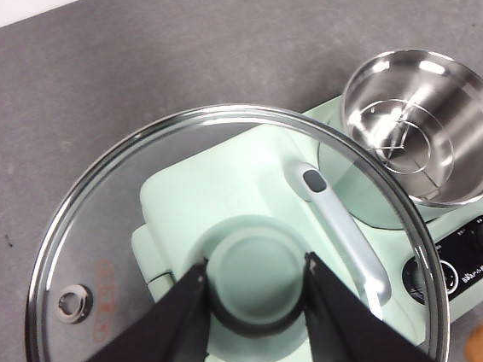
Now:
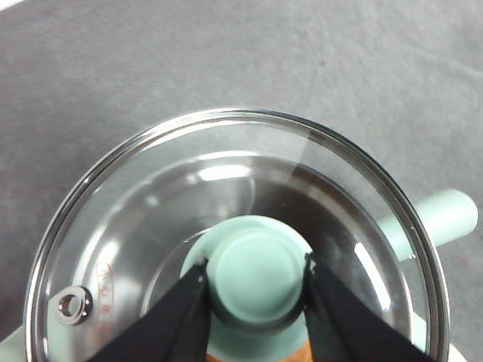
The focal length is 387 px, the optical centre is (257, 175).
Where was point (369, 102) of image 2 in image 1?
out of view
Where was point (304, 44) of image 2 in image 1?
[462, 7]
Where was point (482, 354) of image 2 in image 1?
out of view
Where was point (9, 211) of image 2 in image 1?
[250, 74]
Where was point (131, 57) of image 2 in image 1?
out of view
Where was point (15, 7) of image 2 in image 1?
out of view
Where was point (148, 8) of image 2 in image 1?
out of view
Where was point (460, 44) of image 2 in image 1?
out of view
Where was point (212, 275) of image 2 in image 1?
moved
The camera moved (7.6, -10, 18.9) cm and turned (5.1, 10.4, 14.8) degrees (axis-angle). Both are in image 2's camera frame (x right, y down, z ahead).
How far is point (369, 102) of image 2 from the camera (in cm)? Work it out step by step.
Match in image 1: out of view, so can't triangulate
Estimated depth ≈ 43.9 cm
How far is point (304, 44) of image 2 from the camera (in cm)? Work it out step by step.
Match in image 1: (462, 7)
Lens distortion: small
With the camera's turn undone = (462, 7) rotated by (-5.1, -10.4, -14.8) degrees = (335, 22)
Parallax in x = 335 − 304 = 31 px
Pixels from centre = 335 − 257 = 78 px
Depth = (focal length × move right − pixels from centre × move ahead) ÷ parallax = (387 × 7.6 − 78 × 18.9) ÷ 31 = (2941.2 − 1474.2) ÷ 31 = 1467 ÷ 31 = 47.3 cm
